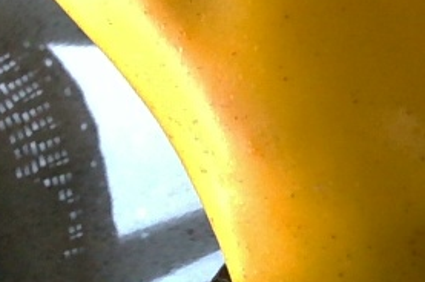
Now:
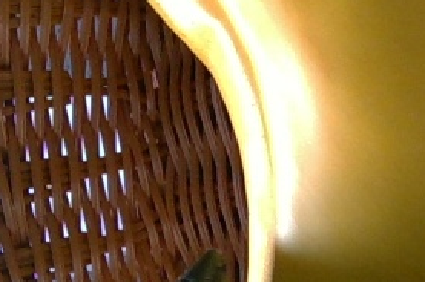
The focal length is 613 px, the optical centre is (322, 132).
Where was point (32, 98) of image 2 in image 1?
out of view
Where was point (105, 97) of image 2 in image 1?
out of view
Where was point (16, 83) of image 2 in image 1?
out of view
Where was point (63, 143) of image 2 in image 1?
out of view
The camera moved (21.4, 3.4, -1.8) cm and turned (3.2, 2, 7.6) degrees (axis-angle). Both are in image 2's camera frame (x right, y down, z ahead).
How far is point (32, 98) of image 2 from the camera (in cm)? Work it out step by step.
Match in image 1: out of view, so can't triangulate
Depth ≈ 17.3 cm
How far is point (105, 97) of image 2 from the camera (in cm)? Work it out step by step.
Match in image 1: out of view, so can't triangulate
Depth ≈ 18.7 cm
